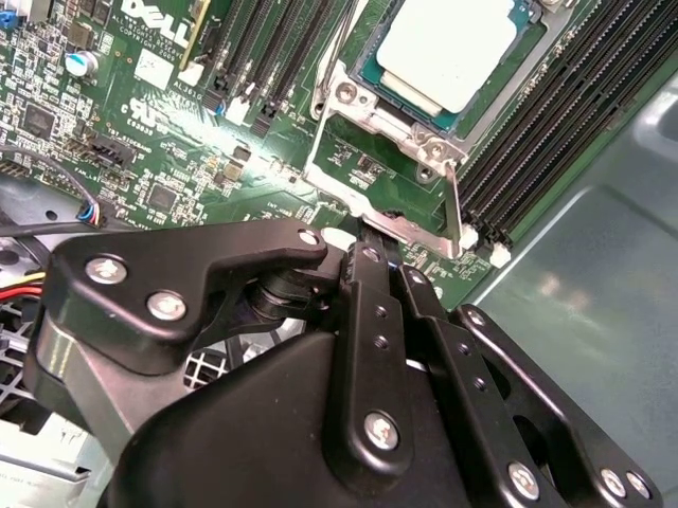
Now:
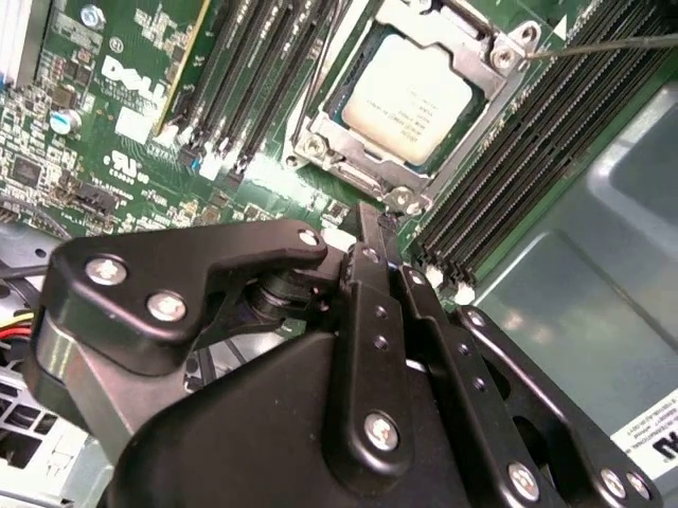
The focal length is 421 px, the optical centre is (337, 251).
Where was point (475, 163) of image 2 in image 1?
[514, 113]
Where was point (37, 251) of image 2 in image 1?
[48, 213]
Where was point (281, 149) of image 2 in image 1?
[310, 96]
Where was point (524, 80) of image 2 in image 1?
[572, 19]
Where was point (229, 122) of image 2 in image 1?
[256, 65]
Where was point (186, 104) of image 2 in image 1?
[212, 41]
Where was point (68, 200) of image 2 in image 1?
[82, 153]
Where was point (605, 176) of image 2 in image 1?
[653, 125]
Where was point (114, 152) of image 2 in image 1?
[133, 100]
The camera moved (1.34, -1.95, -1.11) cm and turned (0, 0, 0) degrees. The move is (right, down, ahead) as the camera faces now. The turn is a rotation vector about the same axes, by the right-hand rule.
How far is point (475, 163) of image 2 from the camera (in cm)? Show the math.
In image 1: (514, 113)
Lens distortion: small
Without the rotation = (514, 113) rotated by (0, 0, 0) degrees = (514, 113)
Disparity in y = 113 − 163 = -50 px
Pixels from centre = 113 − 251 = -138 px
Depth = (focal length × move down − pixels from centre × move ahead) / disparity = (421 × (-1.95) − (-138) × (-1.11)) / (-50) = (-820.95 − 153.18) / (-50) = -974.13 / (-50) = 19.5 cm
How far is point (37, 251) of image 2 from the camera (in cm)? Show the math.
In image 1: (48, 213)
Lens distortion: small
Without the rotation = (48, 213) rotated by (0, 0, 0) degrees = (48, 213)
Disparity in y = 213 − 251 = -38 px
Pixels from centre = 213 − 251 = -38 px
Depth = (focal length × move down − pixels from centre × move ahead) / disparity = (421 × (-1.95) − (-38) × (-1.11)) / (-38) = (-820.95 − 42.18) / (-38) = -863.13 / (-38) = 22.7 cm
